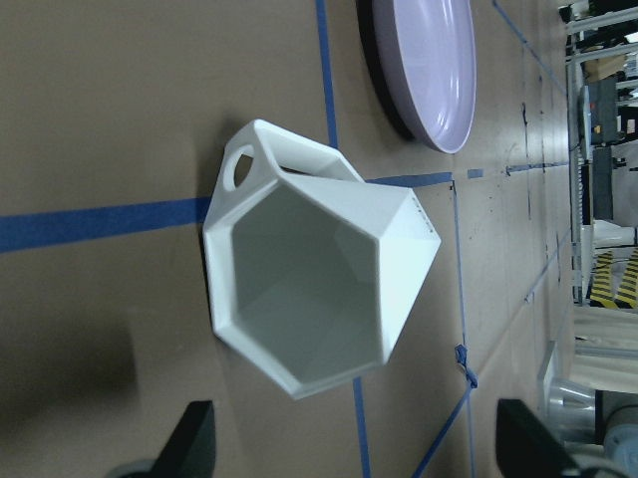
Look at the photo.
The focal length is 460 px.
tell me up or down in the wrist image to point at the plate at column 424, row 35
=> Up.
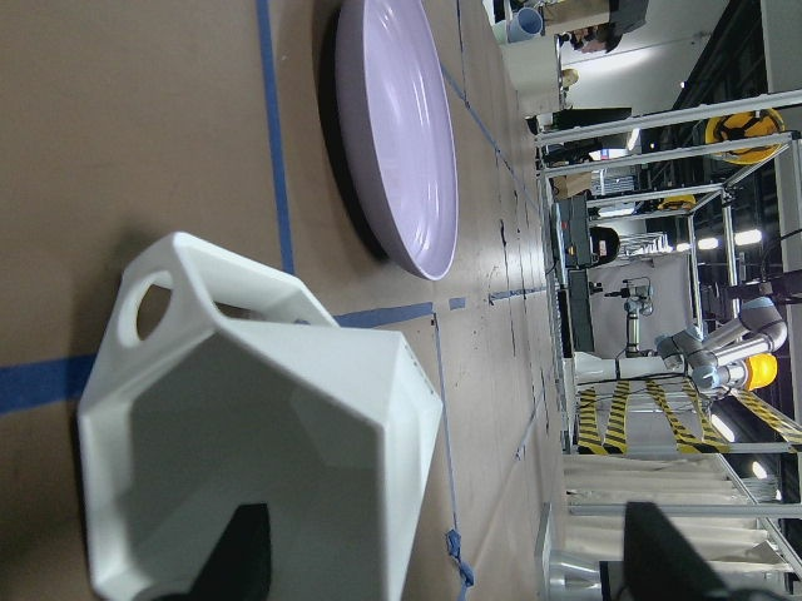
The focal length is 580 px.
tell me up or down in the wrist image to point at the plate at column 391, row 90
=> Up.
